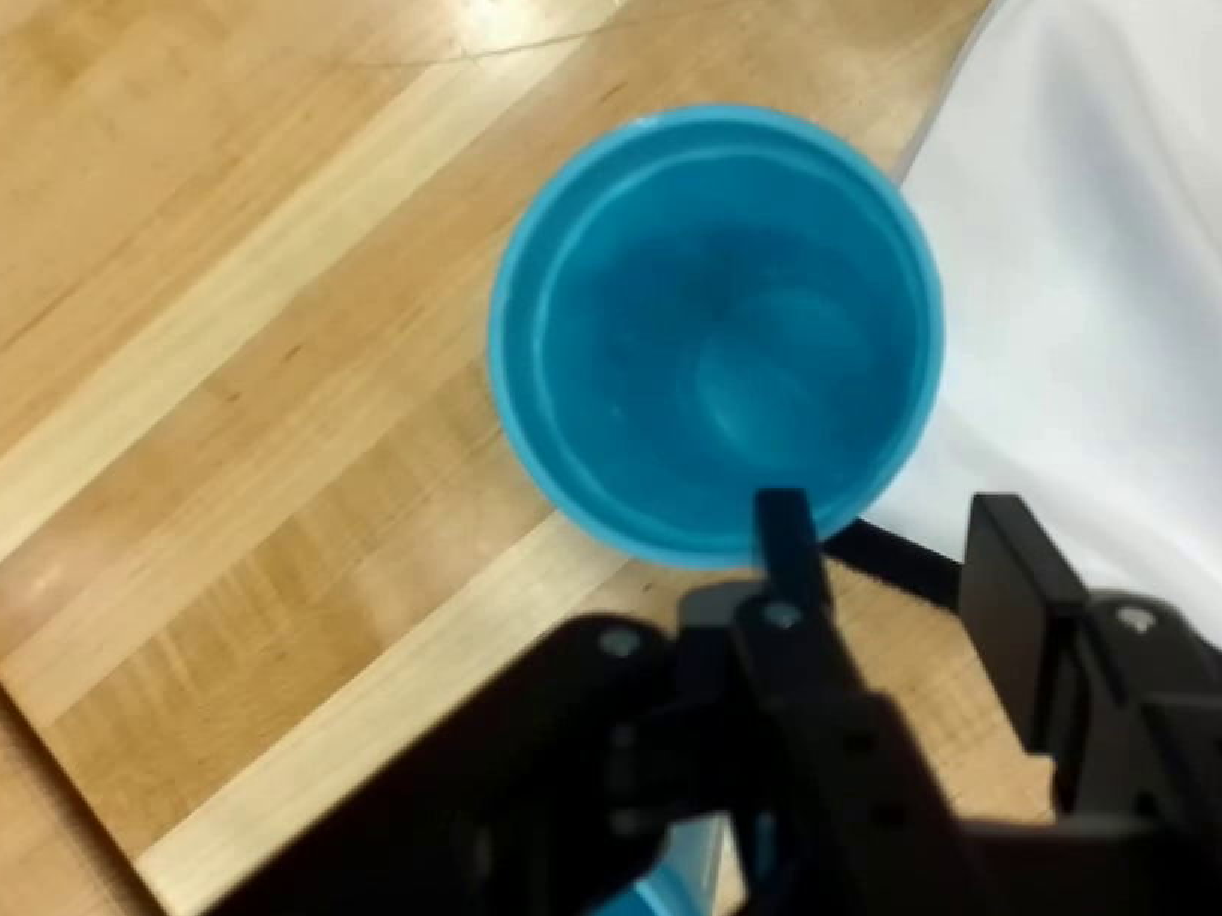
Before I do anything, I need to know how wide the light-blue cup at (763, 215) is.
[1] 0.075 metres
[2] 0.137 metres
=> 1
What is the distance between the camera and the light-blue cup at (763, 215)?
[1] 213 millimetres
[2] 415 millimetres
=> 1
